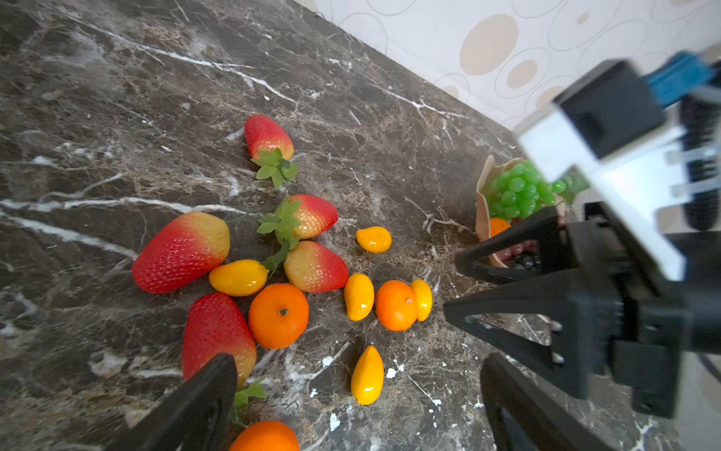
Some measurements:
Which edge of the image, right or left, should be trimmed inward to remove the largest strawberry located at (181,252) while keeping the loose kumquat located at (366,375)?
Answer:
left
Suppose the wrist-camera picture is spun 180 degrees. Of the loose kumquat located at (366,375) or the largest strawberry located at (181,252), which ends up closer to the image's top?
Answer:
the loose kumquat
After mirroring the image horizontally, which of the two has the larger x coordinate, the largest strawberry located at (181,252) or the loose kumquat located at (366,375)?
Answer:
the largest strawberry
